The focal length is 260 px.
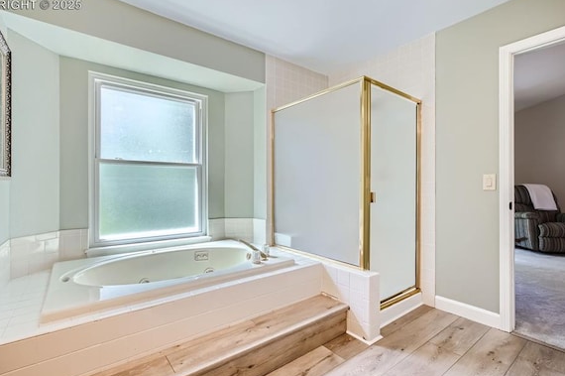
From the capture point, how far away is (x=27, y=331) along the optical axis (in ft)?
3.49

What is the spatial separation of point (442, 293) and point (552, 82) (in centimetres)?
437

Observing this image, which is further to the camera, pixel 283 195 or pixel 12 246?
pixel 283 195

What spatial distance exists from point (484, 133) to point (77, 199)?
125 inches

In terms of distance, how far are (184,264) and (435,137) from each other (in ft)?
8.03

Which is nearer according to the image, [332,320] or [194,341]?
[194,341]

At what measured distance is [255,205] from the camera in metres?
2.81

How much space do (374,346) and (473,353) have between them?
0.58 m

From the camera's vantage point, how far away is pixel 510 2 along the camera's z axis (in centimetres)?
187

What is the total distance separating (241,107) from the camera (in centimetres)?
281

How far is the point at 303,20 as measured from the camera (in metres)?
2.09

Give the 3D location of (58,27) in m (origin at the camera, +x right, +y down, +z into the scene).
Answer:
(-1.42, -1.02, 1.63)

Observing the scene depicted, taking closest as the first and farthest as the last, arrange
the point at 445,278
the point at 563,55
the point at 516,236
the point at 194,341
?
the point at 194,341, the point at 445,278, the point at 563,55, the point at 516,236

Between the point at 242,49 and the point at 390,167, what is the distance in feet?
5.61

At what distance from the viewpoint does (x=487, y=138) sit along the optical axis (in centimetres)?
197

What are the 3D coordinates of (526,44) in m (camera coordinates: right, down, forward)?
(1.64, -0.96, 1.78)

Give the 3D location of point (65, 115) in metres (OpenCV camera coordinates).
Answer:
(-1.68, -0.56, 2.00)

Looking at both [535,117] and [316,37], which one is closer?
[316,37]

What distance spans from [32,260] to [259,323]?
1668 mm

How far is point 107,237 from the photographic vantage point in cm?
221

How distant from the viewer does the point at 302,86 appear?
9.72 ft

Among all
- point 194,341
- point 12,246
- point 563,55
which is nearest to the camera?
point 194,341

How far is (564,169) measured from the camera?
4798 mm
